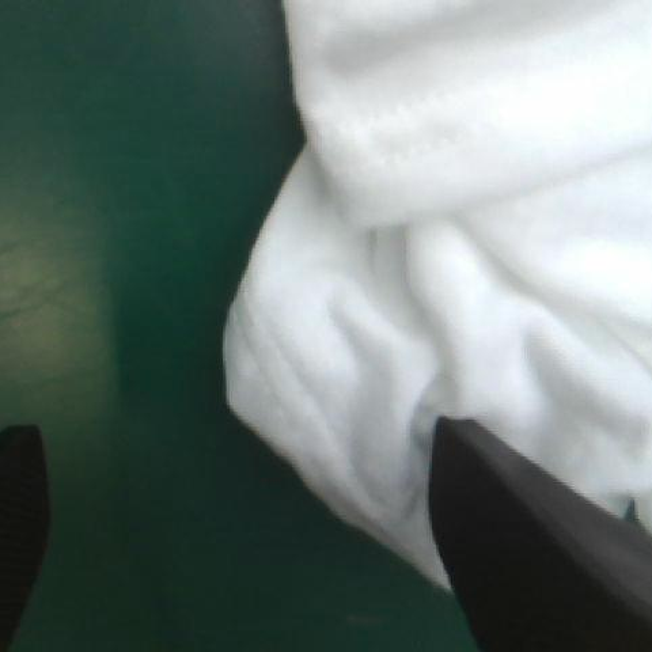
Input: From where this photo was taken, how far away is the T-shirt near (455, 272)?
Output: 0.114 m.
Input: How far must the arm move sideways so the gripper is aligned with the T-shirt near (455, 272)?
Output: 0.036 m right.
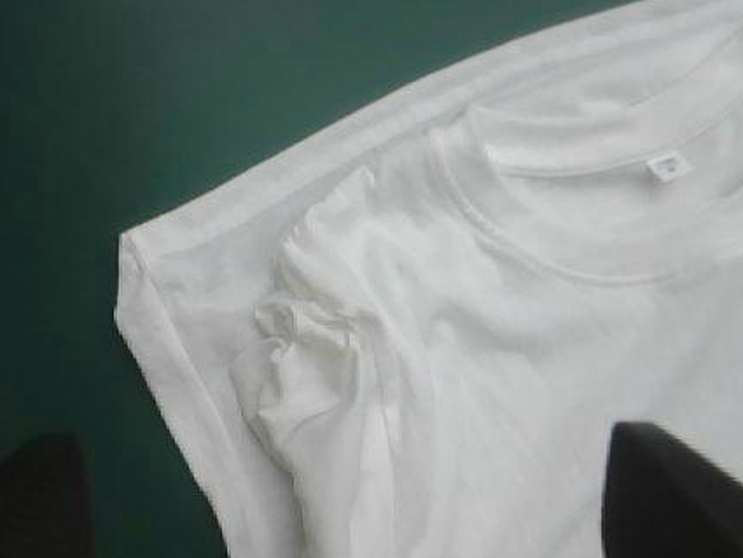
Input: From where this photo was taken, how far away is the small label near (670, 163)?
Output: 0.391 m.
Input: How far must the arm move sideways so the gripper is aligned with the shirt near (574, 340)?
Output: 0.102 m right.
